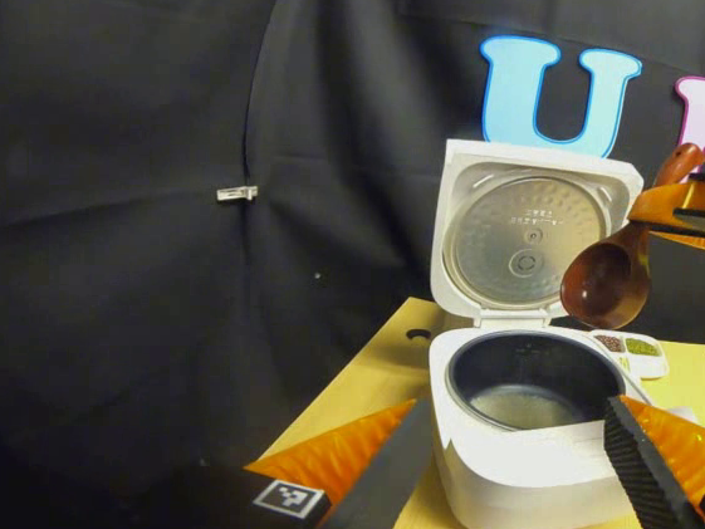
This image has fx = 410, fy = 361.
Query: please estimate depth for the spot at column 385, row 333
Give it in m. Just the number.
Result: 0.767
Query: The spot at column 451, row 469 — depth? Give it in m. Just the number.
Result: 0.283
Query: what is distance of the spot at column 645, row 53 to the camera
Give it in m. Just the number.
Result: 0.524
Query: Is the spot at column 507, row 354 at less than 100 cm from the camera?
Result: yes
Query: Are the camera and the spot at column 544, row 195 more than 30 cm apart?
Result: yes
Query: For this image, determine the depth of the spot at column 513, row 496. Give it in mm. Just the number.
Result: 238
